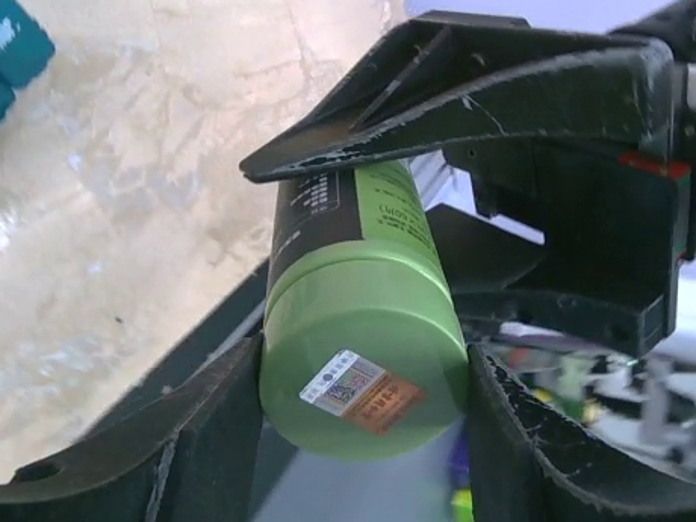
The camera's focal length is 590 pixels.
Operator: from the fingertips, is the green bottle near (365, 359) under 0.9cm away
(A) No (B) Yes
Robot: A
